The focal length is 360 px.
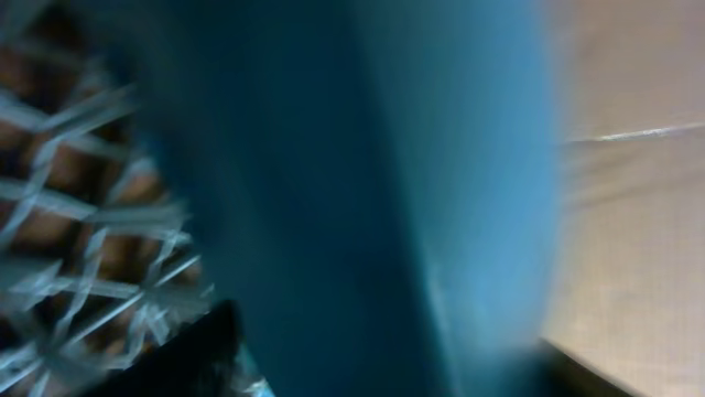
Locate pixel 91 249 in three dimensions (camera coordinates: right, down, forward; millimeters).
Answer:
(-147, 30, 203)

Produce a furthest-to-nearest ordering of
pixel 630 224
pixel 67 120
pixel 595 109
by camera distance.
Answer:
pixel 630 224 → pixel 595 109 → pixel 67 120

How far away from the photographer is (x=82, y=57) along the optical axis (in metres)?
0.203

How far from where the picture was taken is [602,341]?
16.49 inches

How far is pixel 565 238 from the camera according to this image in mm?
382

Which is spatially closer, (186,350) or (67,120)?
(186,350)

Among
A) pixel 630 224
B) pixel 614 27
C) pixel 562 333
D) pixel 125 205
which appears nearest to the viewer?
pixel 125 205

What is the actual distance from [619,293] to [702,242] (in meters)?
0.092

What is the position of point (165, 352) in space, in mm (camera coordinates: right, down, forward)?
(-33, 28, 64)

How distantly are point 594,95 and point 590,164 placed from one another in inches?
2.61

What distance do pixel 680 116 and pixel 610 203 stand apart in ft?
0.303

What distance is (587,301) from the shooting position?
403 mm

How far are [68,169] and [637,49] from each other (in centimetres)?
40.9

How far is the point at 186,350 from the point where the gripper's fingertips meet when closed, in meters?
0.041

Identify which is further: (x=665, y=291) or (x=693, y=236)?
(x=665, y=291)

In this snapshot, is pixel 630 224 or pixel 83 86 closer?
pixel 83 86

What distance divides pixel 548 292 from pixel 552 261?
4.6cm

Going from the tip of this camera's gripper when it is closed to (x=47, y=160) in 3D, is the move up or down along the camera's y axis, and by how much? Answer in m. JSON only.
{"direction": "up", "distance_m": 0.054}

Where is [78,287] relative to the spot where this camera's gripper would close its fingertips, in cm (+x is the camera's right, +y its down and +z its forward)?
(-14.9, 1.5, 10.0)

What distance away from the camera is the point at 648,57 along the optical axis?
11.12 inches

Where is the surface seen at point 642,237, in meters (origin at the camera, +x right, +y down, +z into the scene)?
(0.286, 0.040, 0.344)

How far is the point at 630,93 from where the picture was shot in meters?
0.298

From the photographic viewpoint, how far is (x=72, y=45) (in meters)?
0.199

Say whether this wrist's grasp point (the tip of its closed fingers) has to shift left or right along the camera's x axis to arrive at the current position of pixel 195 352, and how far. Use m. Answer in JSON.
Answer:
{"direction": "left", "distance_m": 0.030}

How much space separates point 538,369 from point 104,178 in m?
0.235

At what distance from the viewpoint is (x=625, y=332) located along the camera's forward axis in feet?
1.307

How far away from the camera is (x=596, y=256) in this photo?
0.374 meters
